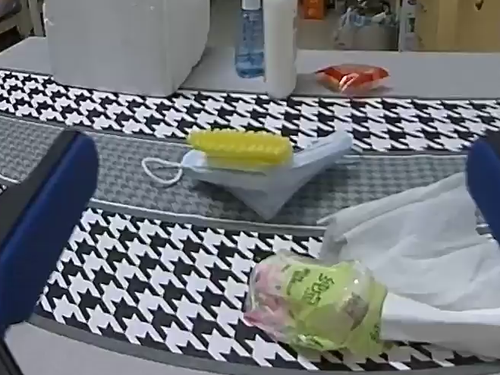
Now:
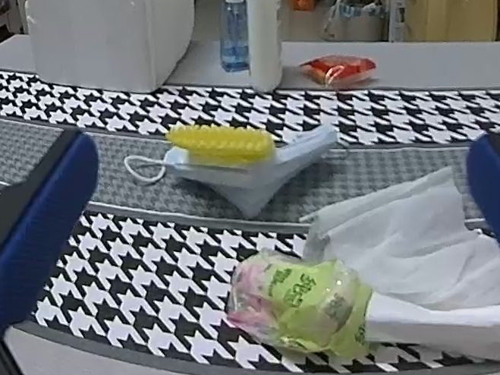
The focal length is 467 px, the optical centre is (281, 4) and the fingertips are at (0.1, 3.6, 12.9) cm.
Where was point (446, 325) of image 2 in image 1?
[459, 324]
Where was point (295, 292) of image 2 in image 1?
[313, 291]
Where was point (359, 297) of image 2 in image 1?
[374, 297]
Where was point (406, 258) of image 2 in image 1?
[420, 259]
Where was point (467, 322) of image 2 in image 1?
[479, 321]
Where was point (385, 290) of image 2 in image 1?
[400, 290]
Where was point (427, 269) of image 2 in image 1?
[441, 270]
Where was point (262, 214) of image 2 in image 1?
[278, 217]
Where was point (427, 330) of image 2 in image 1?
[440, 329]
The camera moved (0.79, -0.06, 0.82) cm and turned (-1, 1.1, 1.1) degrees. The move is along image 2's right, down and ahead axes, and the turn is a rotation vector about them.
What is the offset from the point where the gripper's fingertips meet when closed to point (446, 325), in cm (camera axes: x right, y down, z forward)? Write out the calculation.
Match in image 1: (459, 324)
Lens distortion: too large to triangulate
Depth ~ 17.1 cm
Right of the camera ~ 7.8 cm
Down from the camera ~ 15.1 cm
From the fingertips = (right, down, depth) - fingertips = (7.8, 15.1, 17.1) - (0.1, 3.6, 12.9) = (7.7, 11.5, 4.2) cm
If I closed now, would that point be between the fingertips? no
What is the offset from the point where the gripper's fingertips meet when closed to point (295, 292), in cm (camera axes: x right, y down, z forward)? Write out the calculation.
Match in image 1: (313, 291)
Lens distortion: too large to triangulate
Depth ~ 19.4 cm
Right of the camera ~ 0.7 cm
Down from the camera ~ 13.9 cm
From the fingertips = (right, down, depth) - fingertips = (0.7, 13.9, 19.4) - (0.1, 3.6, 12.9) = (0.6, 10.3, 6.5) cm
If I closed now, would that point be between the fingertips? no
